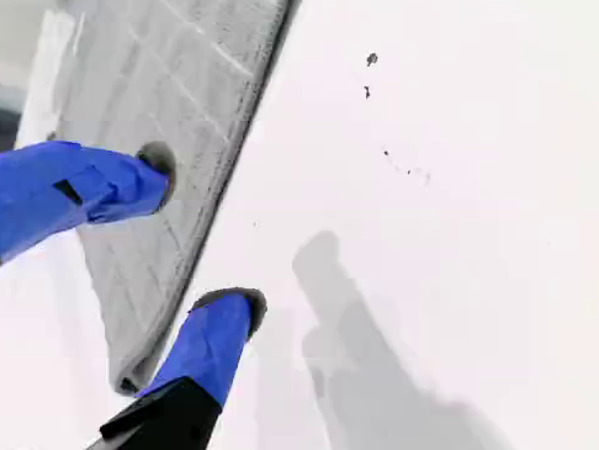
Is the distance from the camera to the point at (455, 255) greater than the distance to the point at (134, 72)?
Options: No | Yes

No

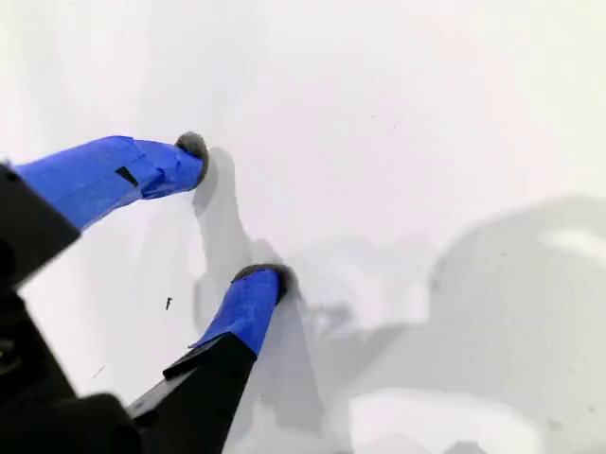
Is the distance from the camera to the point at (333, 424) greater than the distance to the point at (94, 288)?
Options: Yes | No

No

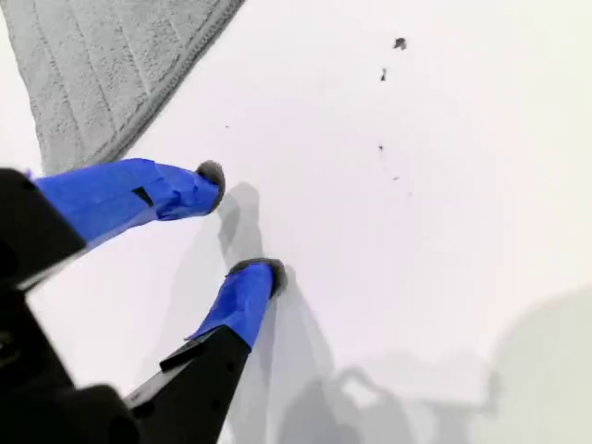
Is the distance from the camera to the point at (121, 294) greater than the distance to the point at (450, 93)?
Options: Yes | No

Yes

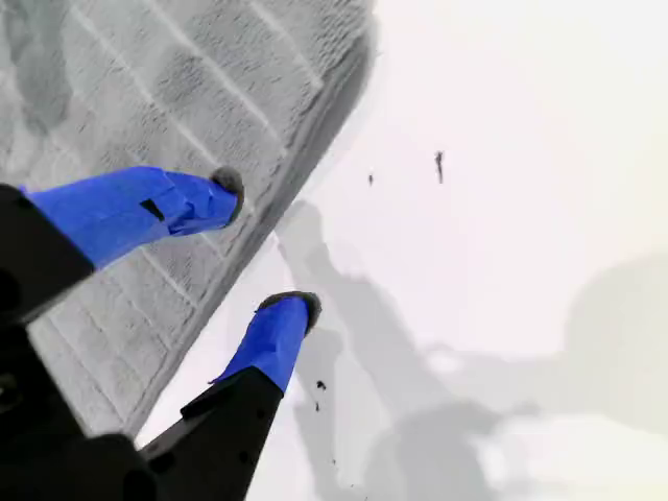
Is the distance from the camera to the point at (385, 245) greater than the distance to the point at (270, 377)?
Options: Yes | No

Yes

